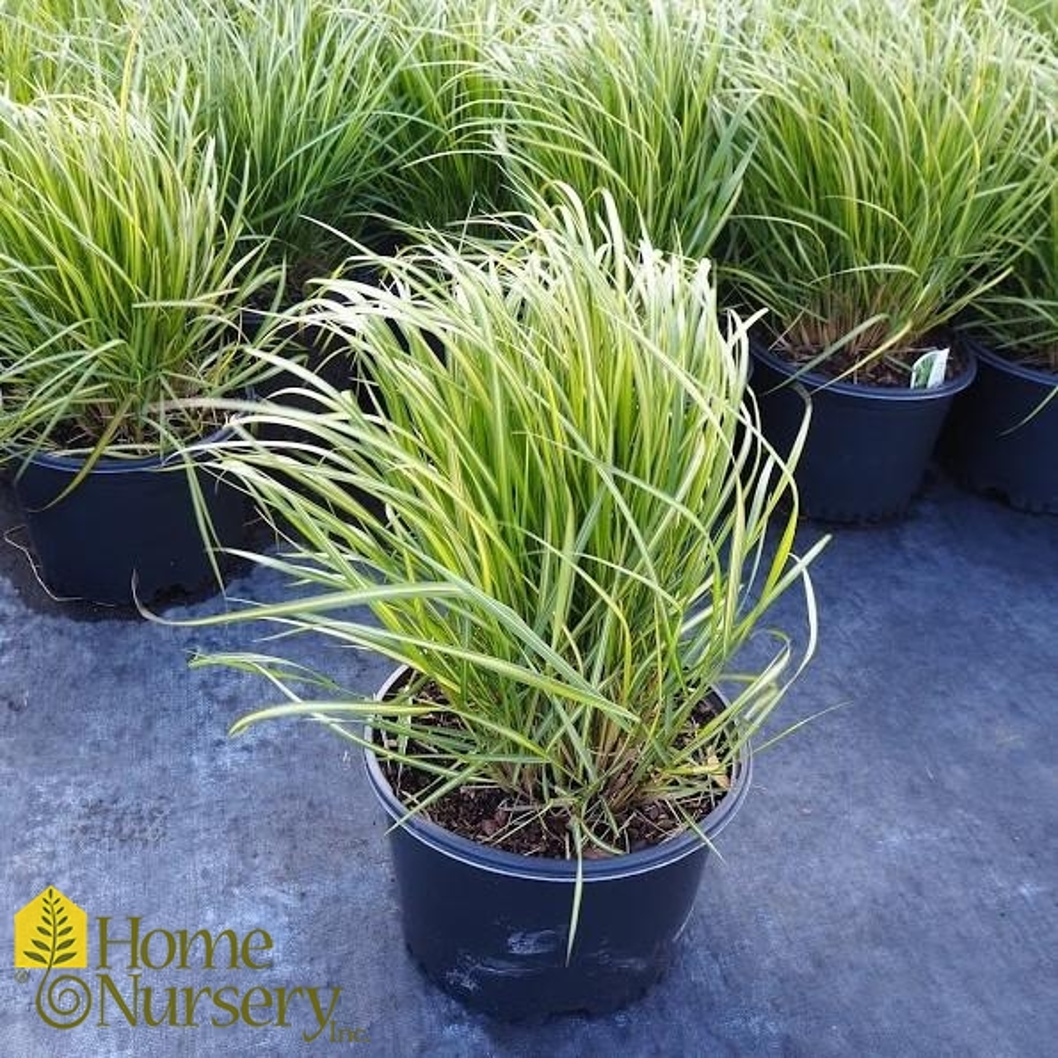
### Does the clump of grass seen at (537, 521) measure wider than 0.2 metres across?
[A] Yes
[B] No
[A] Yes

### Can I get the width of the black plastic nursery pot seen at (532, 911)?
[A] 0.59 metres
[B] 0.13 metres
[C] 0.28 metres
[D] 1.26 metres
[C] 0.28 metres

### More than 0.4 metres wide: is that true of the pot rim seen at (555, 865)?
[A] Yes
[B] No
[B] No

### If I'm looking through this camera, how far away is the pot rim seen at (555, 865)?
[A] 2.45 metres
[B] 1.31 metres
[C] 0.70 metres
[B] 1.31 metres

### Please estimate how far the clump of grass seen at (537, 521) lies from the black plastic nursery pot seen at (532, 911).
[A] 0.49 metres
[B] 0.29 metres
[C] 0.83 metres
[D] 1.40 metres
[B] 0.29 metres

